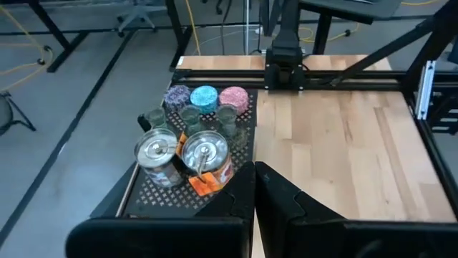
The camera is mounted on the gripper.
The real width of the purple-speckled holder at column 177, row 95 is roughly 58 mm.
